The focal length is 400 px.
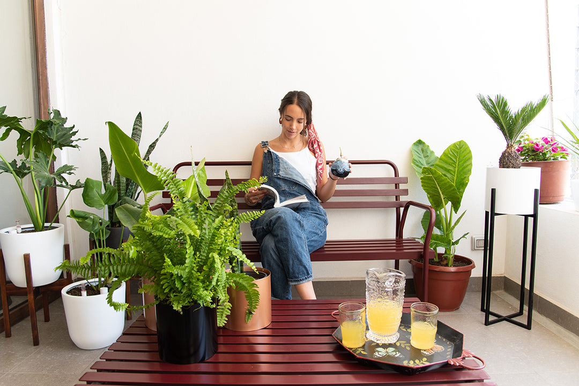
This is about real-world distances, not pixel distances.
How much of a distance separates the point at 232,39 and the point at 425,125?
144 centimetres

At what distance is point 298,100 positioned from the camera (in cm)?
243

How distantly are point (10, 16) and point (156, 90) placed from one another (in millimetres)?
934

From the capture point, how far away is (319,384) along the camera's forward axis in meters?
0.92

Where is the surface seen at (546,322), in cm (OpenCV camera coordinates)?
(149, 75, 230)

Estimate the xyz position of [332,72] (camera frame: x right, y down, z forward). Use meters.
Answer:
(0.29, -0.82, 2.70)

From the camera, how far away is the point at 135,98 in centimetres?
267

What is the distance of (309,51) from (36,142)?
176 centimetres

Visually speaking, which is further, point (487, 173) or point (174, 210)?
point (487, 173)

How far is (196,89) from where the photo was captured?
2.68 m

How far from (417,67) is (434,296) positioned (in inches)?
60.3

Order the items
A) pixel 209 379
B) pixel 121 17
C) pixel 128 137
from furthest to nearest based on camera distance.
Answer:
pixel 121 17
pixel 128 137
pixel 209 379

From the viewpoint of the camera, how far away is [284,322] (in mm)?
1270

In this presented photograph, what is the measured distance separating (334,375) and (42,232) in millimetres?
1817

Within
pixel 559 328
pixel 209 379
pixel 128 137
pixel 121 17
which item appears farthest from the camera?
pixel 121 17

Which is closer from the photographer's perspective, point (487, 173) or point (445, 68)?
point (487, 173)

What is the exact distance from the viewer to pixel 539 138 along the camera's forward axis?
251 cm

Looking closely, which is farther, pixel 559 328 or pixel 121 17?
pixel 121 17

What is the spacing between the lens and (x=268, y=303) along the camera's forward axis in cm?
123

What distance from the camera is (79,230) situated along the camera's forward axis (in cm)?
277

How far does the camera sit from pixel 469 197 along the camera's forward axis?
2809mm

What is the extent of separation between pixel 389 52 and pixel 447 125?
0.65 metres

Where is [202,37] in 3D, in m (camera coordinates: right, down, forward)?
(-0.58, -1.04, 2.64)
